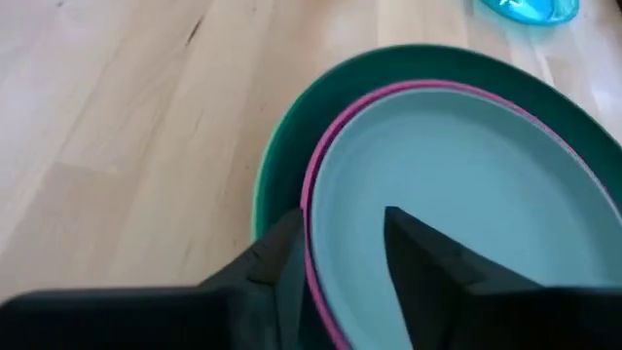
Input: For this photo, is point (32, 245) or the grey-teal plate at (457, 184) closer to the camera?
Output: Point (32, 245).
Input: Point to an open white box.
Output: I can't answer that: there isn't an open white box in the photo.
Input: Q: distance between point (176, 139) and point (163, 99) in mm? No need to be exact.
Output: About 30 mm, straight-line.
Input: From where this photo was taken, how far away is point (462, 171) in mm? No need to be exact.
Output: Approximately 205 mm.
